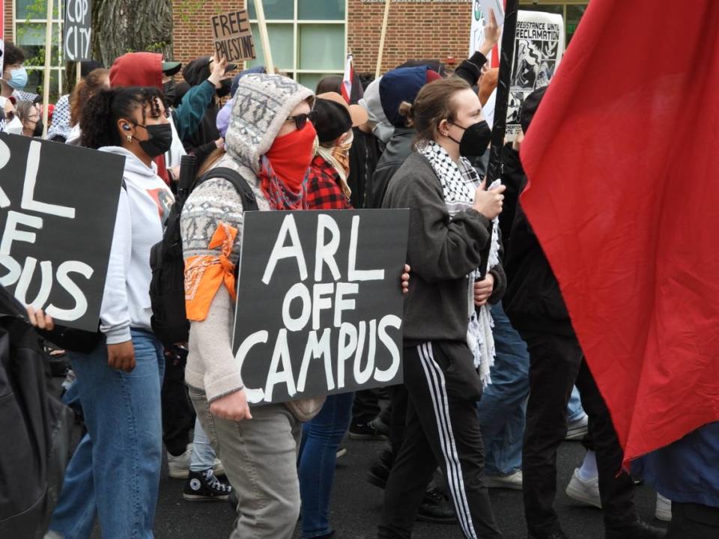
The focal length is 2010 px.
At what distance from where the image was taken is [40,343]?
5218 millimetres

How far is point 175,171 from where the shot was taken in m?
10.5

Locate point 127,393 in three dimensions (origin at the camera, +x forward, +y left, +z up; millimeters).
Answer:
(6765, 782, -418)

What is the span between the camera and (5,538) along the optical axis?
4.40 m

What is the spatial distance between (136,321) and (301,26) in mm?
35069

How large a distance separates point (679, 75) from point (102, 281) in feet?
7.73

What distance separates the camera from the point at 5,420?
444 centimetres

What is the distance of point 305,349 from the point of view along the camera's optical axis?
6422mm

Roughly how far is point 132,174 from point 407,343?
1.18m

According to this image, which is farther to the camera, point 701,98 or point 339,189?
point 339,189

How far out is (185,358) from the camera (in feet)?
22.3

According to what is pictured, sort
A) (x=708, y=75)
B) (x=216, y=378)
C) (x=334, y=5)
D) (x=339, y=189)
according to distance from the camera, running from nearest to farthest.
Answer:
1. (x=708, y=75)
2. (x=216, y=378)
3. (x=339, y=189)
4. (x=334, y=5)

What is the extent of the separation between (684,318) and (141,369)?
280cm

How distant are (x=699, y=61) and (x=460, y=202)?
2942 mm

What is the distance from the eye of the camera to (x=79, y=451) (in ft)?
24.8

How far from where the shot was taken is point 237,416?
19.0ft

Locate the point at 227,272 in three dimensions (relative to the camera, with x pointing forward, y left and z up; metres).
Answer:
(5.99, 0.39, -0.01)

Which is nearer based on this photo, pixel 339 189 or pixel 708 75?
pixel 708 75

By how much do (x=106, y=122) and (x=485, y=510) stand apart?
203cm

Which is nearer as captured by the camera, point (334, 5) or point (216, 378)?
point (216, 378)

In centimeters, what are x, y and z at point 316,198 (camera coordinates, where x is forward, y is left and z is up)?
(848, 18, 30)

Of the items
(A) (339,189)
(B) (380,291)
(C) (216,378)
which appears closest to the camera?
(C) (216,378)

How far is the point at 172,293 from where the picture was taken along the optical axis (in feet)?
20.7
